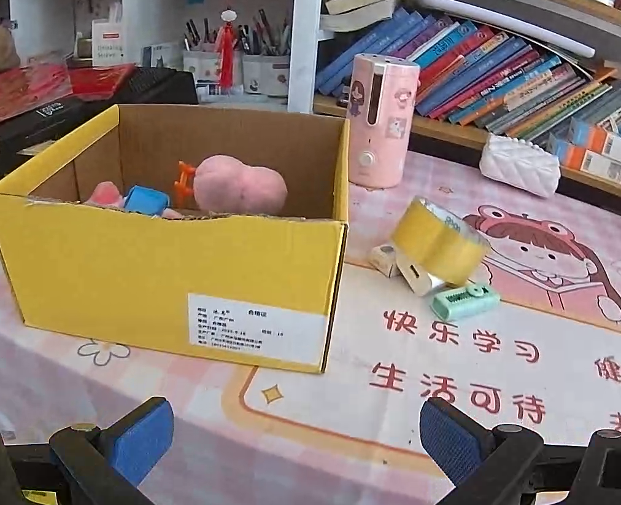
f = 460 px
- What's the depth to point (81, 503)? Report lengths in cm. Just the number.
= 6.3
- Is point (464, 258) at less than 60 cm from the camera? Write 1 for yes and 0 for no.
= 1
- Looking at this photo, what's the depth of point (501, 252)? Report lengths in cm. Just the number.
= 46.9
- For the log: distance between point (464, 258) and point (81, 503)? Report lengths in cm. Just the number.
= 35.0
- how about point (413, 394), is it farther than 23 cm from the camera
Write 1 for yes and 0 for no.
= 1
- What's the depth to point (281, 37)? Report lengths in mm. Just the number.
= 904
